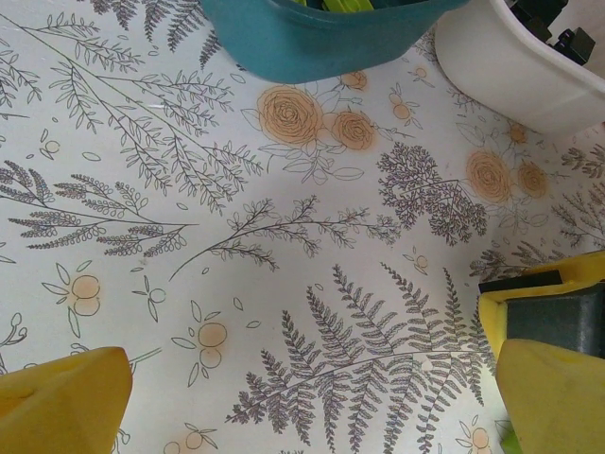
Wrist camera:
Input: Need to move the gripper toward the white container at (509, 67) — which way sideways should it go?
Output: Right.
Input: The white container at (509, 67) is the target. Which way does the teal container at (312, 38) have to move in the image to reach it, right or left?
Output: Right.
Input: gripper goes 0.3 m forward, fingertips short of the white container at (509, 67)? Write 1 for yes and 0 for no.
Output: 0
